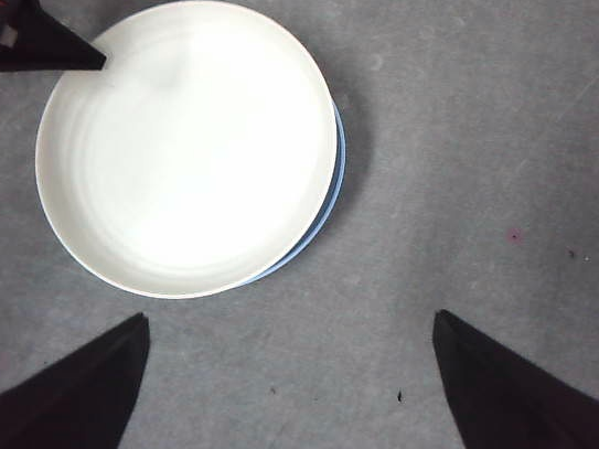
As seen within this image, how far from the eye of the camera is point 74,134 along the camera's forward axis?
36.3cm

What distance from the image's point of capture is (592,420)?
3.00 inches

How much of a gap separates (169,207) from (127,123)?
0.249 ft

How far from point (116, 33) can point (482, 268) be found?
30.9 centimetres

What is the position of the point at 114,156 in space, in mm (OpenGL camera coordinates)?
(-139, 51, -370)

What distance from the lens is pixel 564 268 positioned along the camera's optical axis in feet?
1.103

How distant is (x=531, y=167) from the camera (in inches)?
14.08

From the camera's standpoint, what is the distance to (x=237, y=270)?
33.3cm

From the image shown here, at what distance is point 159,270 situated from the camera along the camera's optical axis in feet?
1.126

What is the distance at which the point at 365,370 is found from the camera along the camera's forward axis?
330mm

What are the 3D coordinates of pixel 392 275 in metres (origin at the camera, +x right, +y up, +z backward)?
(0.064, -0.035, -0.346)

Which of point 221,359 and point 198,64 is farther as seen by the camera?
point 198,64

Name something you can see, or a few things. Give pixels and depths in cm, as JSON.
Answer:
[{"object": "thin blue plate", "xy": [332, 194], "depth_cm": 34.6}, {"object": "white plate", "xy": [189, 150], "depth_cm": 36.7}]

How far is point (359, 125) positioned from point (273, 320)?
0.160 m

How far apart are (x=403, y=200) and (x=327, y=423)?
6.28 inches

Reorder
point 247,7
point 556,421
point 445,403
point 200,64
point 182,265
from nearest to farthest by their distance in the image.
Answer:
point 556,421 → point 445,403 → point 182,265 → point 200,64 → point 247,7

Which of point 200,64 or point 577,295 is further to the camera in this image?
point 200,64

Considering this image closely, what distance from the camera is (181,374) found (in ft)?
1.115
